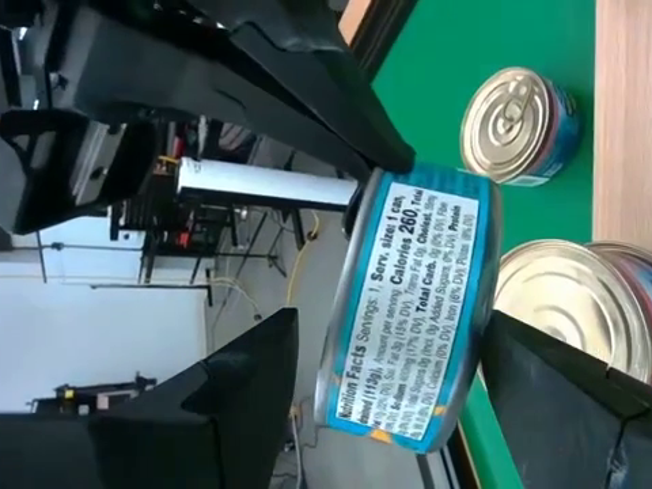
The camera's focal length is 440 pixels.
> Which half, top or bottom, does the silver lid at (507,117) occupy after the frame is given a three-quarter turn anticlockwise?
bottom
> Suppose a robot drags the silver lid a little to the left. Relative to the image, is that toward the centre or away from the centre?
toward the centre
